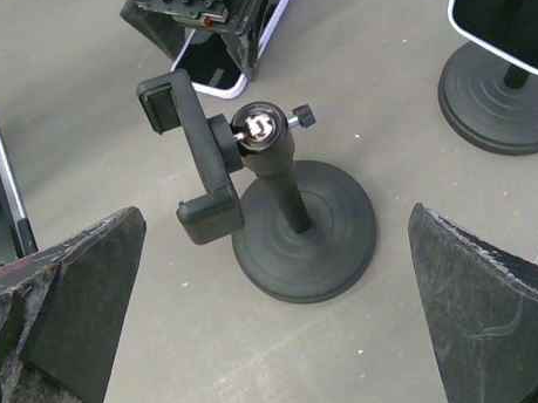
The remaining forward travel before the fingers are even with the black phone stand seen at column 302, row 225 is 0.096 meters.
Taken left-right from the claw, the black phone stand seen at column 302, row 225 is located 0.015 meters to the right.
